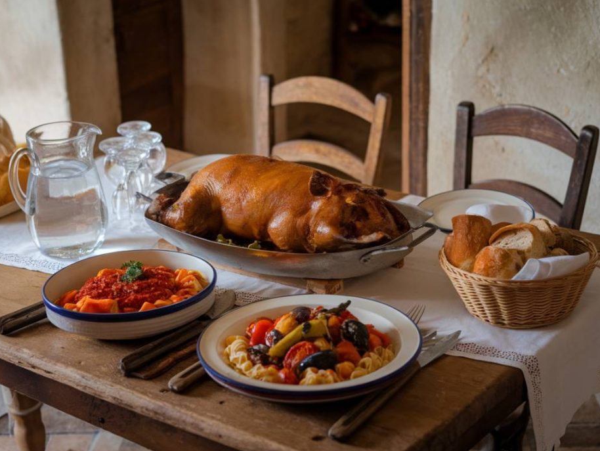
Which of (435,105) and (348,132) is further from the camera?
(348,132)

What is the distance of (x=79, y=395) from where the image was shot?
1135mm

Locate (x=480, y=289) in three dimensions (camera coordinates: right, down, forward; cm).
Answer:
(27, 9, 114)

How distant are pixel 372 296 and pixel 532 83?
1518mm

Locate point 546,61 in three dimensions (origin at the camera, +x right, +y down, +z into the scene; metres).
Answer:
(0.79, -0.53, 2.48)

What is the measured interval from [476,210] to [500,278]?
0.31 meters

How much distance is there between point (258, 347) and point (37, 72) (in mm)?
2138

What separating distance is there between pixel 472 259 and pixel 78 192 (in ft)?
2.37

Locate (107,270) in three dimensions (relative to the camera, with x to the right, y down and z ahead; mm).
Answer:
(-311, 73, 1248)

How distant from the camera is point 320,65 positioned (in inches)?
188

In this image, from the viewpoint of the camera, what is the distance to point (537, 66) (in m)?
2.51

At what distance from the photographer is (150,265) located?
1.31 meters

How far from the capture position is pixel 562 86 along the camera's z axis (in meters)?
2.46

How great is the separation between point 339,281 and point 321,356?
12.8 inches

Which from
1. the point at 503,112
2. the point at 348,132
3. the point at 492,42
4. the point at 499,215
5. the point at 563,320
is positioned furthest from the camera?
the point at 348,132

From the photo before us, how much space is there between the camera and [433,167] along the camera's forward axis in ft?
9.69

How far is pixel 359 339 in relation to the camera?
102 centimetres

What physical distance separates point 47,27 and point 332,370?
7.10ft

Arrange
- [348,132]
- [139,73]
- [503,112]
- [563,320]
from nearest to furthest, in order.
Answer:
[563,320], [503,112], [139,73], [348,132]

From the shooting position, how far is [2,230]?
1.60 m

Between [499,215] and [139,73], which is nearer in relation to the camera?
[499,215]

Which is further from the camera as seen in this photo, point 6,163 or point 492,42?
point 492,42

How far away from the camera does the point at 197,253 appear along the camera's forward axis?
1.38m
